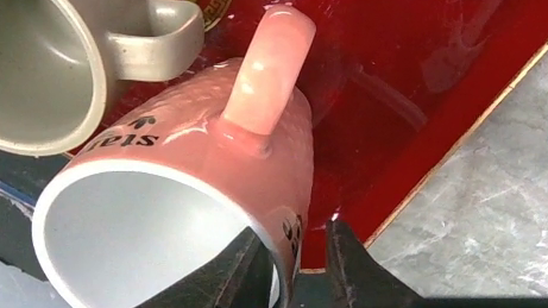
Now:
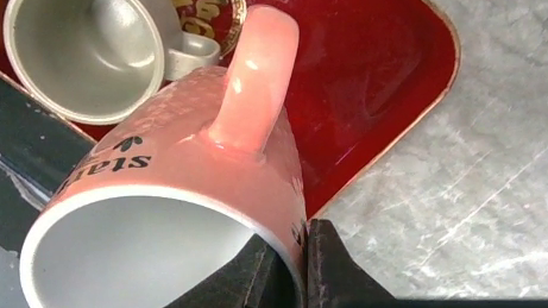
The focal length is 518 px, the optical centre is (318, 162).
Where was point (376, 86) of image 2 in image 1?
[448, 28]
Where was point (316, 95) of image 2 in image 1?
[360, 56]
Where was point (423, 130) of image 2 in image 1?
[533, 84]
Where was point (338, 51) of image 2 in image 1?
out of view
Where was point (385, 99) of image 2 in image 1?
[466, 46]
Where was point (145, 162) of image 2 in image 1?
moved
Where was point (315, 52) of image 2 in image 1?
out of view
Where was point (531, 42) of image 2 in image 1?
out of view
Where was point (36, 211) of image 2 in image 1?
hidden
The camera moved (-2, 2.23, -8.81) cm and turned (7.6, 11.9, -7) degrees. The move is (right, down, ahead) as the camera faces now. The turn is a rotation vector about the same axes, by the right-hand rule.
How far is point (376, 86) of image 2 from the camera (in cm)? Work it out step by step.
Same point in image 1: (448, 28)
Lens distortion: small
With the camera's turn undone = (448, 28) rotated by (-7.6, -11.9, 7) degrees = (347, 112)
Parallax in x = 347 - 376 = -29 px
Pixels from centre = 347 - 318 = 29 px
Depth = (focal length × move right - pixels from centre × move ahead) / parallax = (518 × (-2) - 29 × (-8.81)) / (-29) = (-1036 - (-255.49)) / (-29) = -780.51 / (-29) = 26.9 cm
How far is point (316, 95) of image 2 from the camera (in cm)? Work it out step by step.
Same point in image 1: (360, 56)
Lens distortion: small
With the camera's turn undone = (360, 56) rotated by (-7.6, -11.9, 7) degrees = (261, 125)
Parallax in x = 261 - 316 = -55 px
Pixels from centre = 261 - 318 = -57 px
Depth = (focal length × move right - pixels from centre × move ahead) / parallax = (518 × (-2) - (-57) × (-8.81)) / (-55) = (-1036 - 502.17) / (-55) = -1538.17 / (-55) = 28.0 cm
